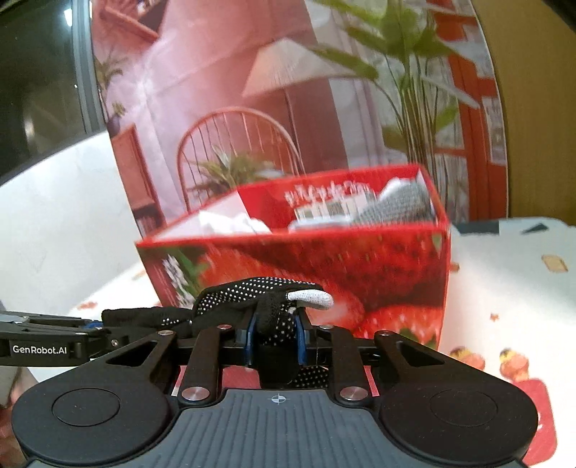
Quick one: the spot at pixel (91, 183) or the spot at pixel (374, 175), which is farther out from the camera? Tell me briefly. Farther: the spot at pixel (91, 183)
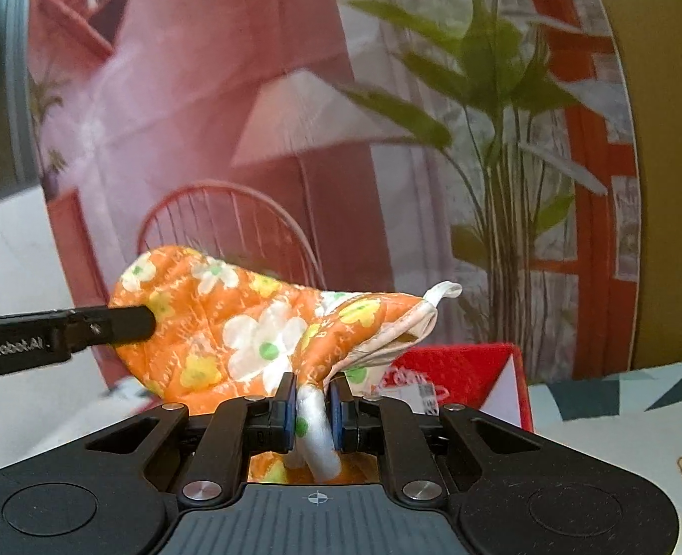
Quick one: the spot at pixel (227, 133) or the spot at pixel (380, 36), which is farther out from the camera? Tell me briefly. Farther: the spot at pixel (227, 133)
